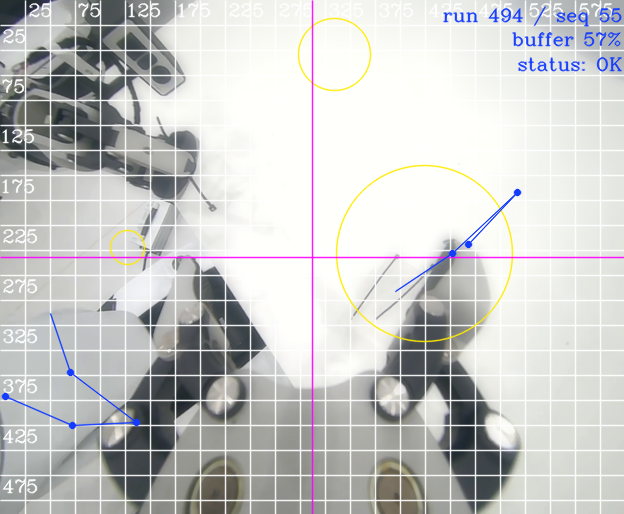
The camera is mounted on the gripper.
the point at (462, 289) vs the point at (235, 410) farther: The point at (462, 289).
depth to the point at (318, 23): 37 cm.
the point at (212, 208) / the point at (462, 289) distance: 36 cm.
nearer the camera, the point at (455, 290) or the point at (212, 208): The point at (455, 290).
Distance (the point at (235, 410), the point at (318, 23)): 52 cm.
